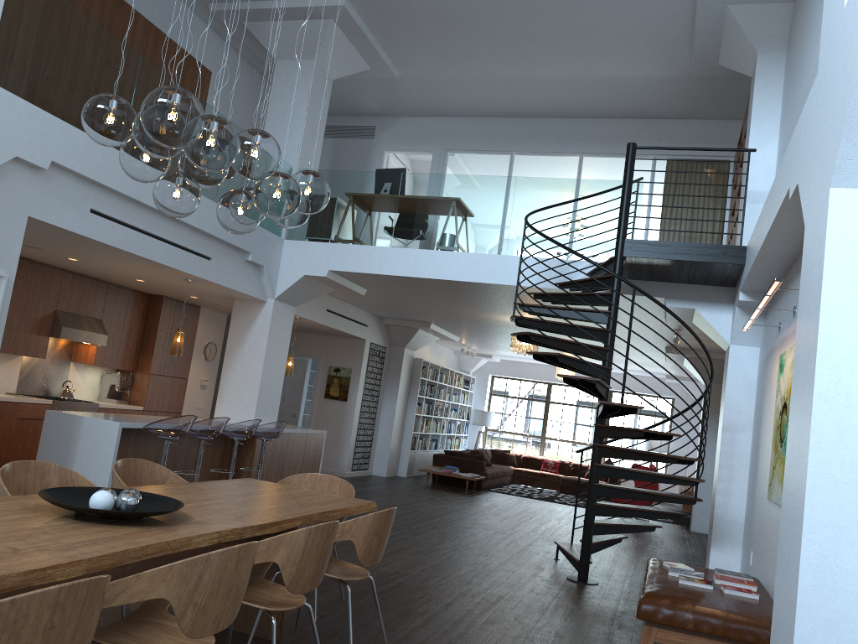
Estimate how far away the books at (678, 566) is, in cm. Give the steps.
Edge pixels: (662, 564), (693, 569)
True size ≈ 24.7 cm
Size in pixels = sqrt((693 - 662)^2 + (569 - 564)^2) = 31 px
Focal length ≈ 740 px
Distance from the camera = focal length * true size / size in pixels = 740 * 24.7 / 31 = 589.6 cm
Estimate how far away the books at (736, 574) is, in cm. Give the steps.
Edge pixels: (714, 570), (753, 579)
True size ≈ 31.2 cm
Size in pixels = sqrt((753 - 714)^2 + (579 - 570)^2) = 40 px
Distance from the camera = focal length * true size / size in pixels = 740 * 31.2 / 40 = 577.2 cm
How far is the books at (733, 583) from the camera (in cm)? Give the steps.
Edge pixels: (713, 577), (757, 586)
True size ≈ 32.3 cm
Size in pixels = sqrt((757 - 713)^2 + (586 - 577)^2) = 45 px
Distance from the camera = focal length * true size / size in pixels = 740 * 32.3 / 45 = 531.2 cm
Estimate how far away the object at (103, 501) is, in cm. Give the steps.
Edge pixels: (89, 500), (115, 500)
True size ≈ 11.0 cm
Size in pixels = 115 - 89 = 26 px
Distance from the camera = focal length * true size / size in pixels = 740 * 11.0 / 26 = 313.1 cm
